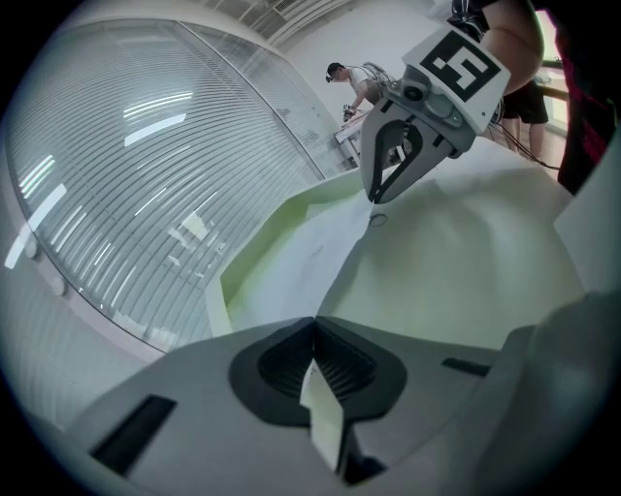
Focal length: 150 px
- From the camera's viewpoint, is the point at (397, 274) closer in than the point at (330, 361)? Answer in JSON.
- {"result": false}
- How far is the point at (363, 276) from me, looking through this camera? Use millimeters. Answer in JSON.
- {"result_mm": 153}
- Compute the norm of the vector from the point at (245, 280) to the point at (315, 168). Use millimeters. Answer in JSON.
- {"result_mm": 775}
